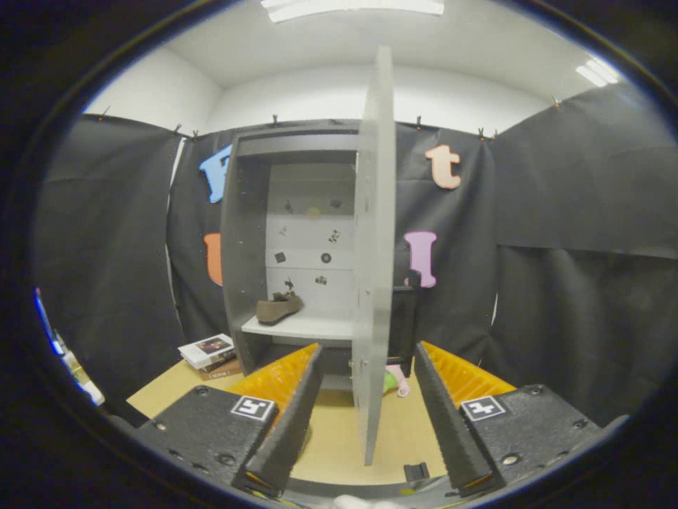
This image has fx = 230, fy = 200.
The estimated depth of point (520,215) from the camera is 916 mm.
The distance between the lens and point (455,166) is 1118 mm.
The camera is separated from point (182,343) by 1058 mm.
In the real scene, point (482,349) and point (474,136) are separated by 1554 mm, point to point.
Relative to the camera, point (342,408) sits at a depth of 609 mm.
